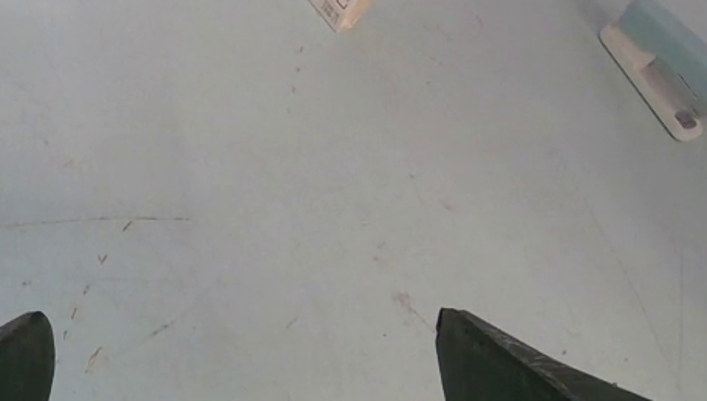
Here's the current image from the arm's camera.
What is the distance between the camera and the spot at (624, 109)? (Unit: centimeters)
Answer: 51.4 centimeters or so.
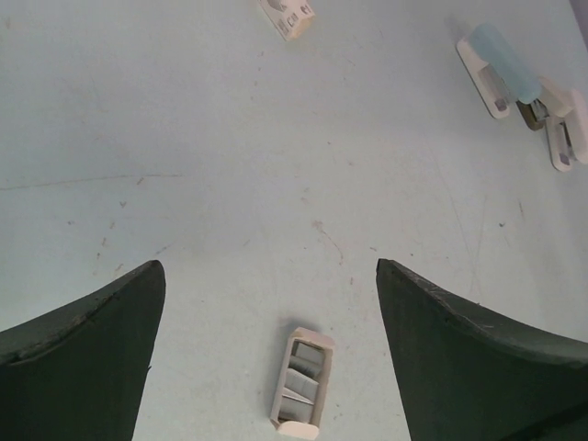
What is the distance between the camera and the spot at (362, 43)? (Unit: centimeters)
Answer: 39.8 centimeters or so.
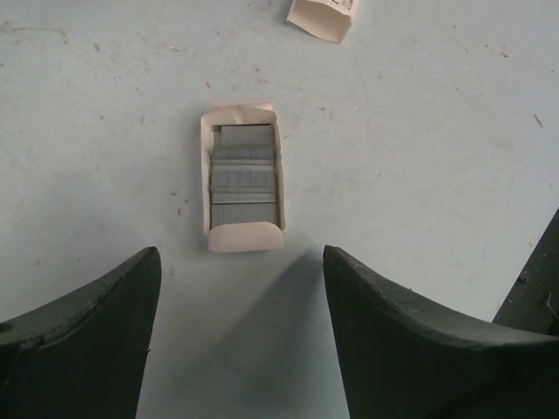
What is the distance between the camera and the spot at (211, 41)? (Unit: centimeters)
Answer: 19.0 centimeters or so.
